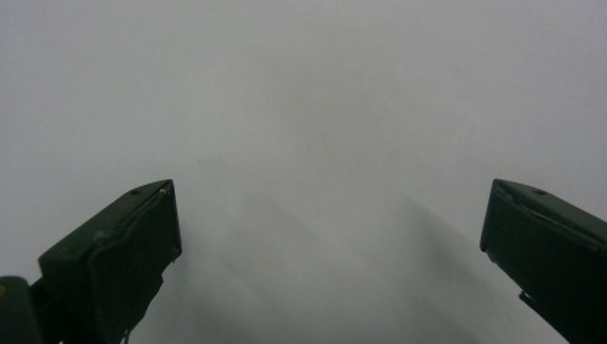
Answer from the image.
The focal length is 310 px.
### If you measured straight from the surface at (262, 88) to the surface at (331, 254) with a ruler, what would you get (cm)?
7.6 cm

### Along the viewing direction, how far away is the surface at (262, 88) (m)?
0.136 m

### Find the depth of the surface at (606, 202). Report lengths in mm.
122 mm

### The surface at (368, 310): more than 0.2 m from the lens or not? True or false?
false

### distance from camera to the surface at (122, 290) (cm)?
6.3 cm

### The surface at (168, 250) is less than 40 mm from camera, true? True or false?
false

